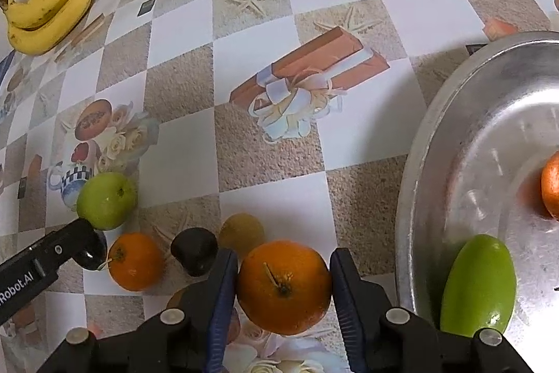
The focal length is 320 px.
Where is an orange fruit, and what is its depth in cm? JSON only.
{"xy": [283, 281], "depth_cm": 10.2}
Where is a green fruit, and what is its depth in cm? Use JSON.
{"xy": [478, 295], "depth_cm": 10.7}
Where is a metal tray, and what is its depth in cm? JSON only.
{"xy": [533, 94], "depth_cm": 14.0}
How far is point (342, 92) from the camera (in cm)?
18.4
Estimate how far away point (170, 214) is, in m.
0.197
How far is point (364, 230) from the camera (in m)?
0.159
